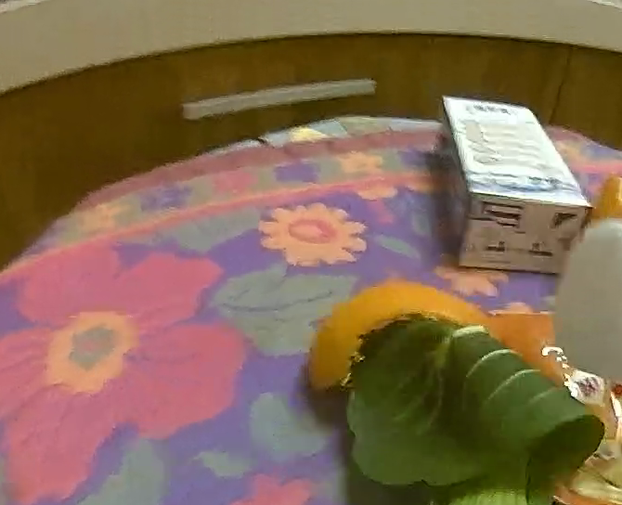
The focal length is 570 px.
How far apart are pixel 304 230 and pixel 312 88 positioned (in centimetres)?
16.7

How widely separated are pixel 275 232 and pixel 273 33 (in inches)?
6.47

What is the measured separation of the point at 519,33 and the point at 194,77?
272mm

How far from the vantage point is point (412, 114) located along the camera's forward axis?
46.3cm

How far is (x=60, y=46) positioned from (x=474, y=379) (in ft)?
1.014

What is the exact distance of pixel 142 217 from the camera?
296 millimetres

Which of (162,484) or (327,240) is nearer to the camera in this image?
(162,484)

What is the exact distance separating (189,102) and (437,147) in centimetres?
16.6

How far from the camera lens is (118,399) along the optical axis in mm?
192

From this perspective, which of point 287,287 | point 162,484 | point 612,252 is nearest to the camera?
point 612,252

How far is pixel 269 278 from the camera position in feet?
0.809

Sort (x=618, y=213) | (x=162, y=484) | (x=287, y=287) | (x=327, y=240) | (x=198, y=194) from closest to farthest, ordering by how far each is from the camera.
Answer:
(x=162, y=484) → (x=618, y=213) → (x=287, y=287) → (x=327, y=240) → (x=198, y=194)

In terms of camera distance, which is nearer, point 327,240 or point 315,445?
point 315,445

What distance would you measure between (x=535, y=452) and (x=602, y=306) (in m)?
0.041

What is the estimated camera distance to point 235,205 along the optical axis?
0.301m

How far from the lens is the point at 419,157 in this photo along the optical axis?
1.141ft

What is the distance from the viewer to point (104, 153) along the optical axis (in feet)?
1.188

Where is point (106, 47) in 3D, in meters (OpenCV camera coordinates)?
(-0.131, -0.129, 0.321)

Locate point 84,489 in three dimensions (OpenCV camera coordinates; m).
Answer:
(-0.076, 0.067, 0.161)

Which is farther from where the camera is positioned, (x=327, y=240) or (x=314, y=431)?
(x=327, y=240)

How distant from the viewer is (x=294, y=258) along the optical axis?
0.258m

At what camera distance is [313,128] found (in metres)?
0.393

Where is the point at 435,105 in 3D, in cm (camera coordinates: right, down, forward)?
(9.8, -12.8, 47.0)
